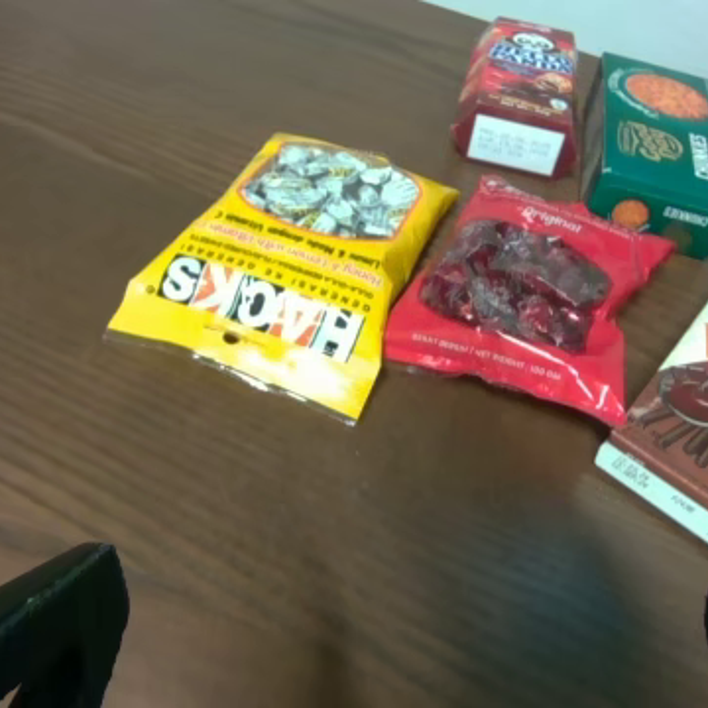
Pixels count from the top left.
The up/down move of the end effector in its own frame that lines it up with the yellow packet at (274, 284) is 21 millimetres down.
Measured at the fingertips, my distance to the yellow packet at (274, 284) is 198 millimetres.
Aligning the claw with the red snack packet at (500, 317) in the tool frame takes 38 millimetres to the right and 34 millimetres down.
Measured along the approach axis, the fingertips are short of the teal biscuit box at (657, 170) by 290 millimetres.
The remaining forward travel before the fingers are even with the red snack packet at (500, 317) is 182 millimetres.
